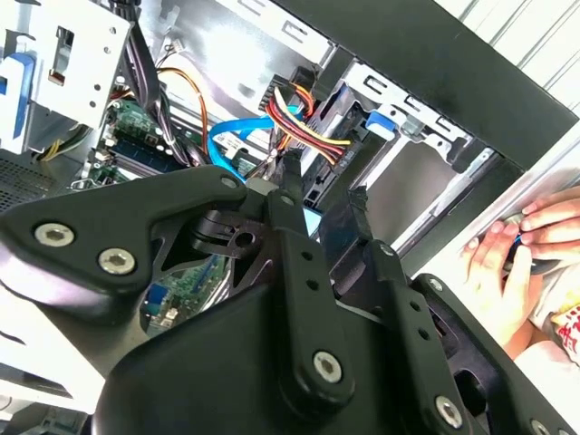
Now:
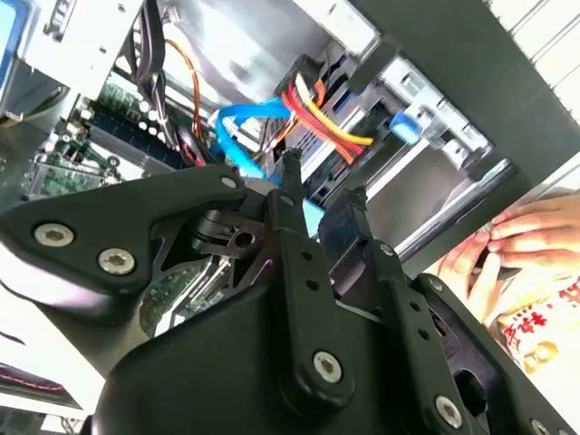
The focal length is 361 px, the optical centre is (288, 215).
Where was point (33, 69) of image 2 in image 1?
[50, 109]
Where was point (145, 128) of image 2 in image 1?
[162, 150]
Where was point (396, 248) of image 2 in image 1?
[394, 246]
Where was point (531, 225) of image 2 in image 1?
[563, 213]
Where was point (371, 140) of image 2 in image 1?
[349, 141]
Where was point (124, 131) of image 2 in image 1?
[144, 155]
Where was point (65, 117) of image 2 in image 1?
[95, 147]
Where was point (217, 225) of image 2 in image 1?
on the gripper
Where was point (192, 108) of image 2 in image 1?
[201, 127]
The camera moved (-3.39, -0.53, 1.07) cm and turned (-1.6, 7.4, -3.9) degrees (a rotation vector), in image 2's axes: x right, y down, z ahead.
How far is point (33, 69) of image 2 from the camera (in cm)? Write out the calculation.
Match in image 1: (50, 109)
Lens distortion: small
Corrected for the turn = (50, 109) rotated by (1.6, -7.4, 3.9) degrees = (-17, 67)
Parallax in x = -17 - 33 = -50 px
Pixels from centre = -17 - 288 = -305 px
Depth = (focal length · move right - pixels from centre · move ahead) / parallax = (361 · (-3.39) - (-305) · 1.07) / (-50) = (-1223.79 - (-326.35)) / (-50) = -897.44 / (-50) = 17.9 cm
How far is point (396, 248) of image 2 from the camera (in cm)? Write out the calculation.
Match in image 1: (394, 246)
Lens distortion: small
Corrected for the turn = (394, 246) rotated by (1.6, -7.4, 3.9) degrees = (343, 240)
Parallax in x = 343 - 396 = -53 px
Pixels from centre = 343 - 288 = 55 px
Depth = (focal length · move right - pixels from centre · move ahead) / parallax = (361 · (-3.39) - 55 · 1.07) / (-53) = (-1223.79 - 58.85) / (-53) = -1282.64 / (-53) = 24.2 cm
